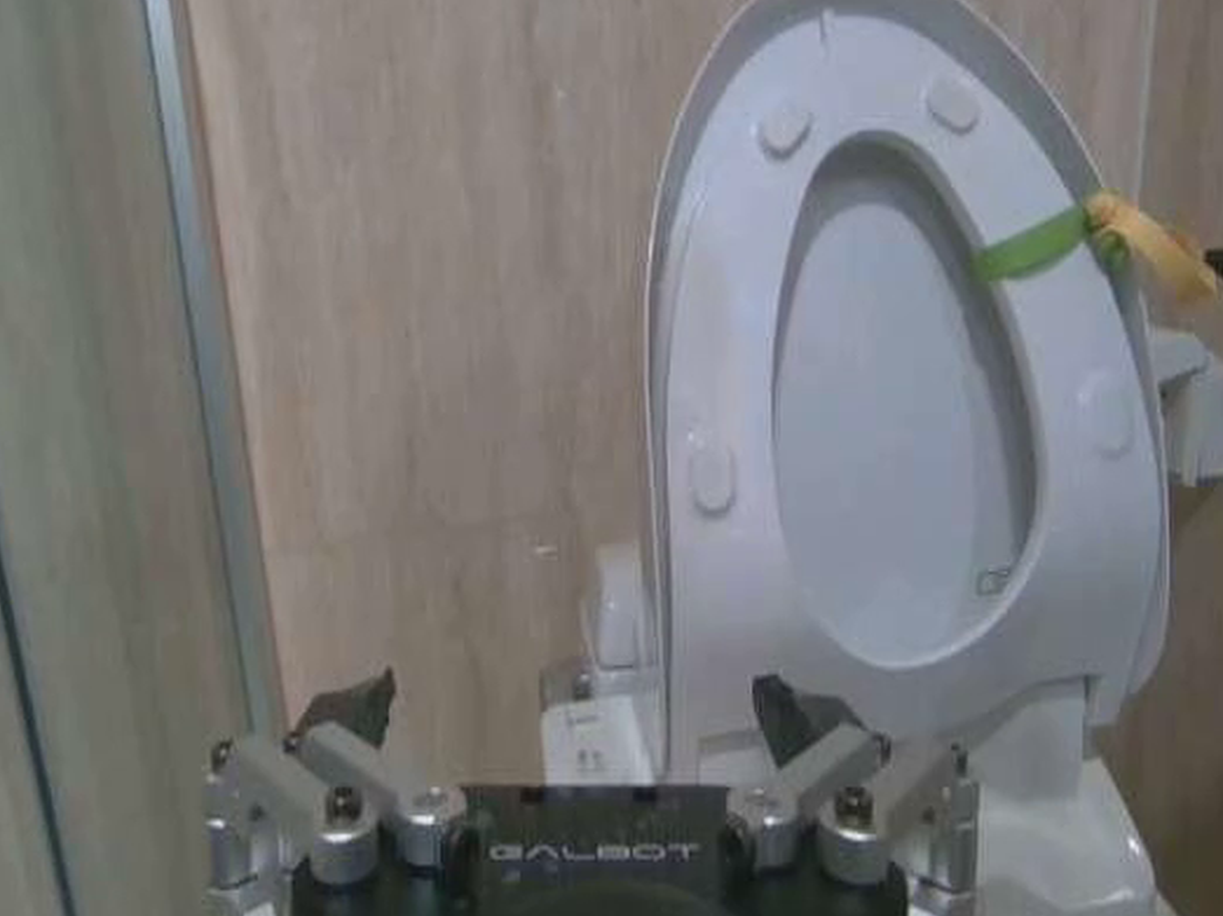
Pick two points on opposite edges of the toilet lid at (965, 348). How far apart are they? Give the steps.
Physical size ≈ 37.1 cm
Edge pixels: (648, 375), (1143, 334)
Size in the image = √((1143 − 648)² + (375 − 334)²) = 497 px
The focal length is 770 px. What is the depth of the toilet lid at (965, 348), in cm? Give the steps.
Distance = focal length × physical size / size in the image = 770 × 37.1 / 497 = 57.5 cm
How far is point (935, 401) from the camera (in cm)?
62.3
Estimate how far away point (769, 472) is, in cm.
55.4
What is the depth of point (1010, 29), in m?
0.853
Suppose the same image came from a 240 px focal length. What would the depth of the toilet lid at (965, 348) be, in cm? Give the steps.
Distance = focal length × physical size / size in the image = 240 × 37.1 / 497 = 17.9 cm
